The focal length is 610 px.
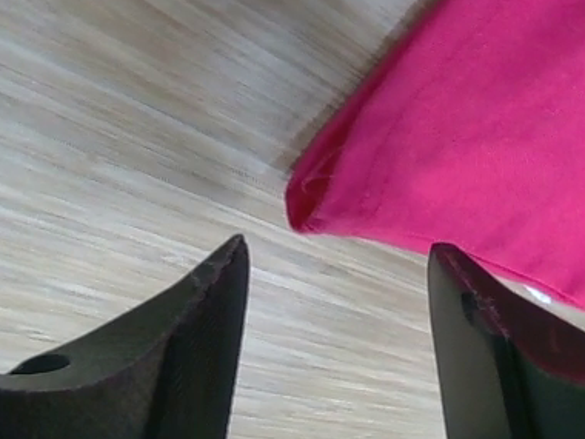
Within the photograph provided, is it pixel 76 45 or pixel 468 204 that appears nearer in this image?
pixel 76 45

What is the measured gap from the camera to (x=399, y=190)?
0.168 m

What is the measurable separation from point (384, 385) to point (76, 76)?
18.3 centimetres

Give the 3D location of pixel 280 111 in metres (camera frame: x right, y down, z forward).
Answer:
(-0.003, -0.026, 0.143)

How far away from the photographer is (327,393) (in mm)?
250

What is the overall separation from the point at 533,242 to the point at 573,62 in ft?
0.224

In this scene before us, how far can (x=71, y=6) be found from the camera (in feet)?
0.381

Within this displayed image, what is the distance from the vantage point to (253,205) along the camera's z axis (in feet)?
0.539

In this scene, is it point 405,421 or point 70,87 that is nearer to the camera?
point 70,87

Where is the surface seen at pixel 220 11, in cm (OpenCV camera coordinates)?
(-1.4, -4.2, 12.2)

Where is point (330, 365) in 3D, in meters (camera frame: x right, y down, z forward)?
(0.015, 0.055, 0.233)

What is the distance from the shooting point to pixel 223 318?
0.390 feet

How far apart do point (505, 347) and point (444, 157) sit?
8.8cm

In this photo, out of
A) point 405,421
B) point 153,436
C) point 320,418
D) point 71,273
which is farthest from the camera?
point 405,421

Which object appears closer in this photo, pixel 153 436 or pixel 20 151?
pixel 153 436

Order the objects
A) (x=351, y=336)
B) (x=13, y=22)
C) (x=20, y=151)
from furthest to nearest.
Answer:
(x=351, y=336) → (x=20, y=151) → (x=13, y=22)

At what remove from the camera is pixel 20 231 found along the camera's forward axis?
0.506ft

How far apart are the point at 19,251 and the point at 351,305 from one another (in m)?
0.103

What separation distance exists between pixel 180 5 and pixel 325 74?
3.6 centimetres

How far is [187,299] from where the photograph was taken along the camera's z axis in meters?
0.108

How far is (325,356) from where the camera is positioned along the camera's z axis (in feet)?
0.748

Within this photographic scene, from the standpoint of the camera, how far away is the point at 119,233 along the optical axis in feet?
0.530
